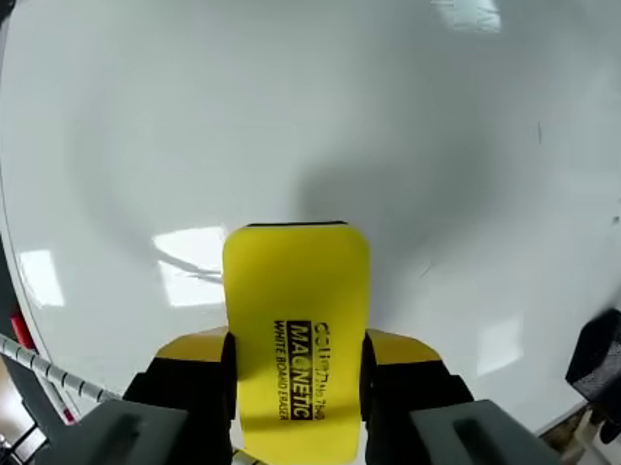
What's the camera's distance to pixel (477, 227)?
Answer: about 17.7 cm
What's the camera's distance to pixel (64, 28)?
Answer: about 14.3 cm
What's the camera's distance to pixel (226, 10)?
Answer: about 14.9 cm
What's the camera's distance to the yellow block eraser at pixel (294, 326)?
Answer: about 9.4 cm
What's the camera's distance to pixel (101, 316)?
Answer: about 18.6 cm
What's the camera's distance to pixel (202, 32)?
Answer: about 15.2 cm
